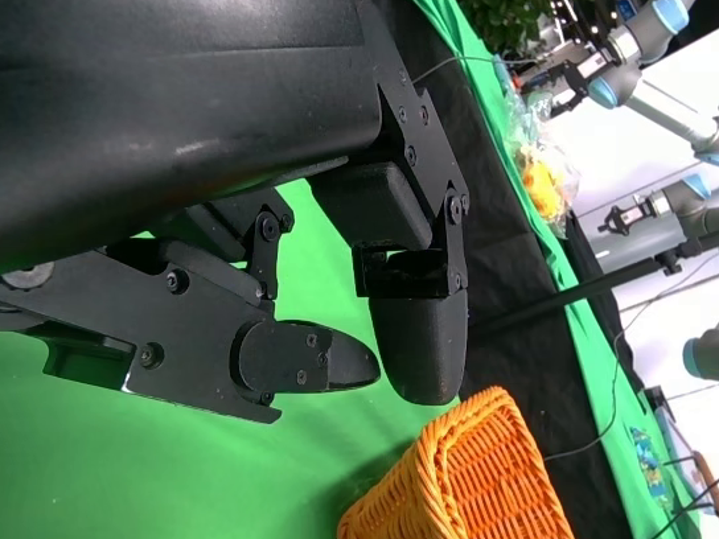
farther one between the spot at 487,493 and the spot at 456,139	the spot at 456,139
nearer the camera, the spot at 633,167 or the spot at 604,363	the spot at 604,363
distance from the spot at 479,130 to the spot at 633,167	114.1 cm
depth to the spot at 603,259	156.9 cm
the spot at 74,472 depth value	19.3 cm
the spot at 479,130 camera range	87.9 cm
